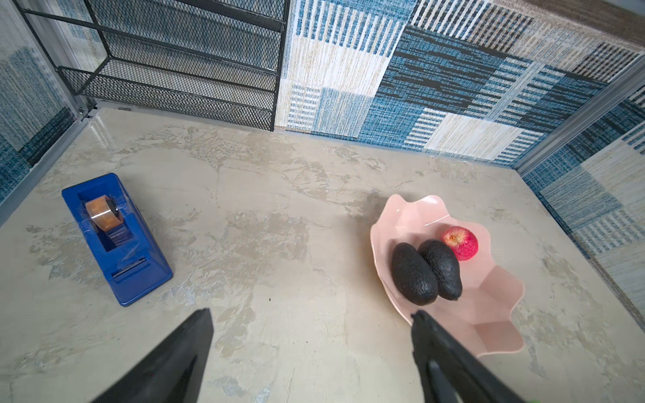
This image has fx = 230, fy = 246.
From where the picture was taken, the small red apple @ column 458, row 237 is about 0.39 meters away.
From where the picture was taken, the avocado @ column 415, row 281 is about 0.33 meters away.
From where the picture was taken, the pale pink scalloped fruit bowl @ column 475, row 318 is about 0.35 meters away.
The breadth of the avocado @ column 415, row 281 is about 0.06 meters.
